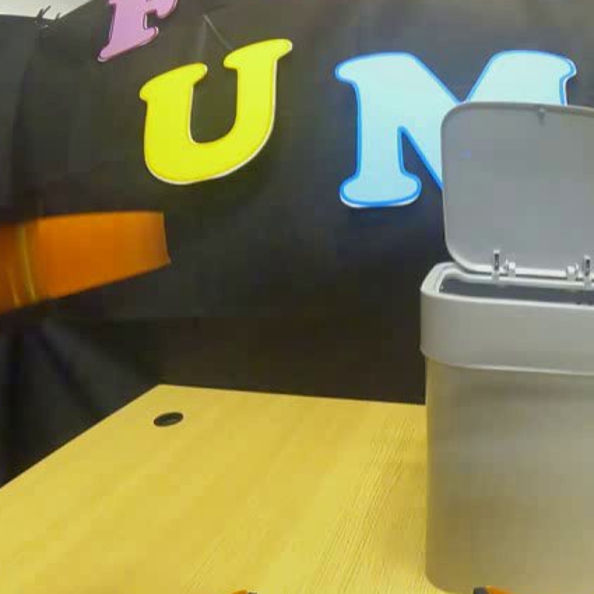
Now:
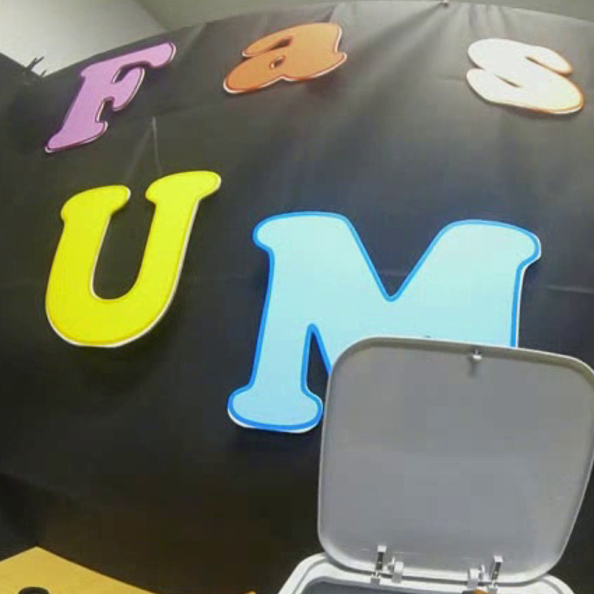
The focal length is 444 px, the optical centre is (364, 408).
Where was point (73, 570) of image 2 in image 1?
[198, 393]
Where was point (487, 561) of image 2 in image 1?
[578, 259]
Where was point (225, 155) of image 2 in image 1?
[286, 28]
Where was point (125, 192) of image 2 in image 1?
[201, 67]
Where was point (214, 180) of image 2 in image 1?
[286, 44]
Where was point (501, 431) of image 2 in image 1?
[567, 162]
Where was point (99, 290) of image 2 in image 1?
[199, 137]
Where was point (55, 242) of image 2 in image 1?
[141, 117]
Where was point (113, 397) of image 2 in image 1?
[231, 218]
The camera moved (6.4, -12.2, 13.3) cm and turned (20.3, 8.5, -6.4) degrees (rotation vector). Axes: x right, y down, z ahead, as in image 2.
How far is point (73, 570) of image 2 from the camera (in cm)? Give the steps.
Match in image 1: (198, 393)
Lens distortion: too large to triangulate
Estimated depth: about 60.7 cm
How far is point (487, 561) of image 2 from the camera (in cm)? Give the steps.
Match in image 1: (578, 259)
Lens distortion: too large to triangulate
Estimated depth: about 29.7 cm
